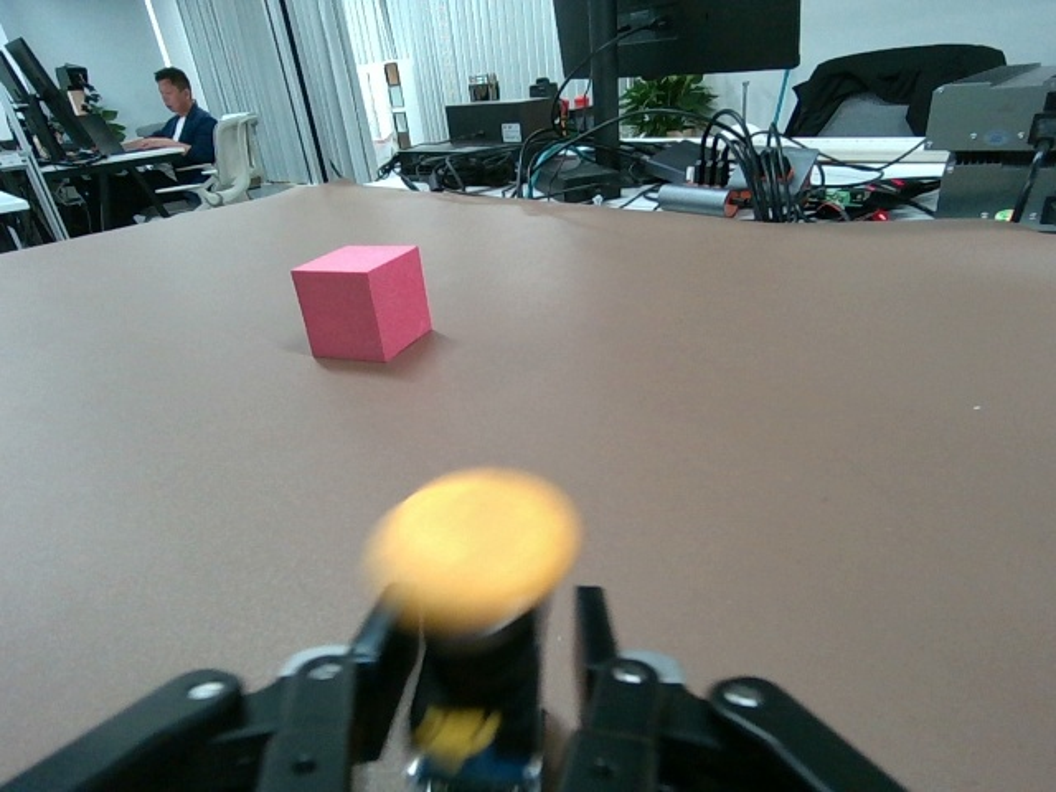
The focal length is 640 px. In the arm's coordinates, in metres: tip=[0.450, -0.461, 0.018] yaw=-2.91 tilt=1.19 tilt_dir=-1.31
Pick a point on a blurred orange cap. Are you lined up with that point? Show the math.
Blurred orange cap: pixel (476, 530)
Going straight down, the gripper lands at: (493, 644)
Error right in the image ≈ 0.005 m (as if seen from straight overhead; perspective puts the point's pixel left of the landing spot)
Error up in the image ≈ -0.020 m (as if seen from straight overhead; perspective puts the point's pixel above the landing spot)
Image right, in the arm's axes = (cos(yaw), sin(yaw)) = (cos(-2.91), sin(-2.91)) = (-0.973, -0.230)
Image up, in the arm's axes = (-sin(yaw), cos(yaw)) = (0.230, -0.973)
Move = error right × image right + error up × image up = 0.005 × (-0.973, -0.230) + (-0.020) × (0.230, -0.973) = (-0.009, 0.018) m
Goal = tip + move = (0.450, -0.461) + (-0.009, 0.018) = (0.441, -0.443) m
Distance to move = √((-0.009)² + 0.018²) = 0.02012 m
Lined up (within 0.02 m)? 0.02012 ≥ 0.02, so no
